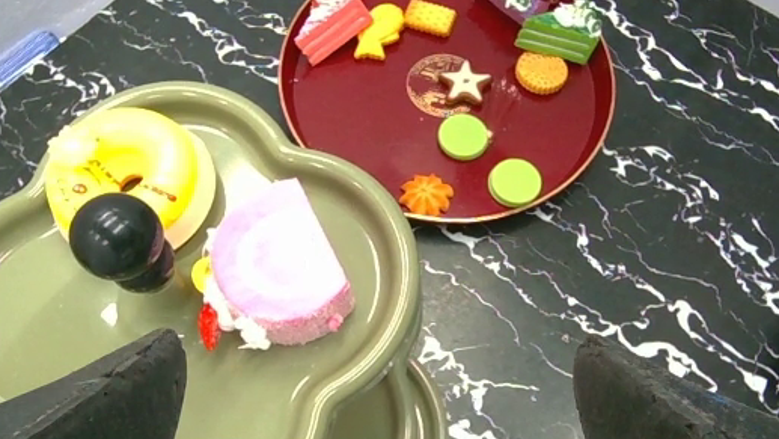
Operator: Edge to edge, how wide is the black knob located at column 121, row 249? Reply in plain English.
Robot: A gripper closing on the black knob located at column 121, row 249 needs an opening of about 2.7 centimetres.
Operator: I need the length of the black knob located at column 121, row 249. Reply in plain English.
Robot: The longest measurement of the black knob located at column 121, row 249 is around 3.8 centimetres.
